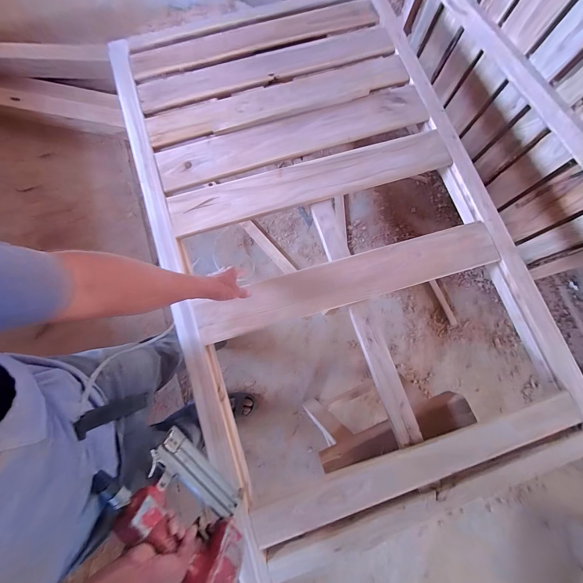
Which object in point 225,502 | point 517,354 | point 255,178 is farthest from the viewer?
point 517,354

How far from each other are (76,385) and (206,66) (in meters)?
1.042

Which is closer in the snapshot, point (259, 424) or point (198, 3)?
point (259, 424)

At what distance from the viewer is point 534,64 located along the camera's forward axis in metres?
0.938

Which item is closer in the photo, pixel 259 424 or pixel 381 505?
pixel 381 505

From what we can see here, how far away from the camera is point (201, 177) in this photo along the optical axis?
80.9 cm

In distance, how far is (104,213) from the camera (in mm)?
1435

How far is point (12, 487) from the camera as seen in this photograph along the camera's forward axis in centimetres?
23.3

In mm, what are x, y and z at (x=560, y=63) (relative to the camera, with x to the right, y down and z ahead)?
(896, -761, 885)

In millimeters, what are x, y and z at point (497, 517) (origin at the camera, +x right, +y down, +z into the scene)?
(883, 965, 1136)

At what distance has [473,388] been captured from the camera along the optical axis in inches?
48.52

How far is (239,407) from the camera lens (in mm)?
1178

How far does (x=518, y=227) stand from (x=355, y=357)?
3.121 feet

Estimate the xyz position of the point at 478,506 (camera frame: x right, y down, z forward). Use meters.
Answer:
(0.783, 0.901, 1.113)

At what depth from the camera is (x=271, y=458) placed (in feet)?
3.814

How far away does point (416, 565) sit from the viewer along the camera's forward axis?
1.050 m

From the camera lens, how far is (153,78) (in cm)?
90.3

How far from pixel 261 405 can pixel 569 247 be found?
144.1cm

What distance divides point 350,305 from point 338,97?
68.8 cm

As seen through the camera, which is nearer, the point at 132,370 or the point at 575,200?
the point at 132,370

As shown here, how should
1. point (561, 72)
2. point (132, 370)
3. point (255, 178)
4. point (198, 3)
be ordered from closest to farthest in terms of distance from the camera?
point (132, 370) → point (255, 178) → point (561, 72) → point (198, 3)

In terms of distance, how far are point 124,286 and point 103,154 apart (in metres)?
1.578

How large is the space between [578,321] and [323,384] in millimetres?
1247
